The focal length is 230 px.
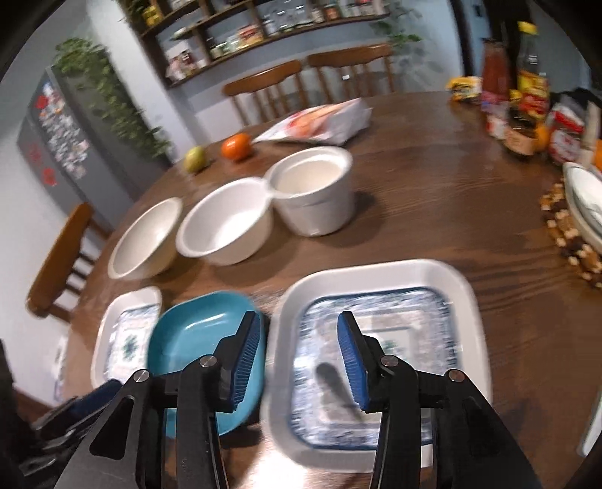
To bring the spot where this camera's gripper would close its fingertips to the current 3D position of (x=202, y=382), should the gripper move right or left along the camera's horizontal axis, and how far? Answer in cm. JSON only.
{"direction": "left", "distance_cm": 3.4}

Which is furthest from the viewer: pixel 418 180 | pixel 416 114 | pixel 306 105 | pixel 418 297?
pixel 306 105

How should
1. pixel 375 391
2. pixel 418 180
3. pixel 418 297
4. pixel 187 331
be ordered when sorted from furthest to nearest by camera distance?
pixel 418 180, pixel 187 331, pixel 418 297, pixel 375 391

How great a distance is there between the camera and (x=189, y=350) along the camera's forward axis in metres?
0.19

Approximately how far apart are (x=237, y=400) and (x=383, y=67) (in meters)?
1.45

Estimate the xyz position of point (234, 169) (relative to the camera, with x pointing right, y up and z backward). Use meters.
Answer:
(-0.125, 0.171, -0.415)

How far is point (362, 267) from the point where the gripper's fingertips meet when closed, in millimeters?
70

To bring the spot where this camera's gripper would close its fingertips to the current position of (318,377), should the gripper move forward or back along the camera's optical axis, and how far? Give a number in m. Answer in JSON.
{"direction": "forward", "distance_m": 0.021}

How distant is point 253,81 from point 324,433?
4.258 ft

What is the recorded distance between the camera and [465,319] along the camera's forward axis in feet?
0.42

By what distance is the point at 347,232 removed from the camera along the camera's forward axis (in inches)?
8.92

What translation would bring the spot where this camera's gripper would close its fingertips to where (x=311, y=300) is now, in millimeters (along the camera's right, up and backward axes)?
(9, 2, -58)

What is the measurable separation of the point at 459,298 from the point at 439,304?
1.8cm

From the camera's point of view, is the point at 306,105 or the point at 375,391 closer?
the point at 375,391

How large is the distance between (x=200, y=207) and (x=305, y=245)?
14.3 cm

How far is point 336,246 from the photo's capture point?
0.721 ft

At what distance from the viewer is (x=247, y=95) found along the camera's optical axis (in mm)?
1089

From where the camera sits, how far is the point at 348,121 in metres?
0.32

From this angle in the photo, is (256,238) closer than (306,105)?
Yes

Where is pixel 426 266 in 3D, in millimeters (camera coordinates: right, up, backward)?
(96, -7, -157)

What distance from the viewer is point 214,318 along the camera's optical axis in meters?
0.20

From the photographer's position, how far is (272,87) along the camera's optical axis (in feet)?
3.27

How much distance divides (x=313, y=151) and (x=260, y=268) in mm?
135

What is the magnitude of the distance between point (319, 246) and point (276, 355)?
4.52 inches

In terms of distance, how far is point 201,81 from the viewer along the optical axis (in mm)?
1015

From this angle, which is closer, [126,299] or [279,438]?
[279,438]

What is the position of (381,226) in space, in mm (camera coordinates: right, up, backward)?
(82, 31, -218)
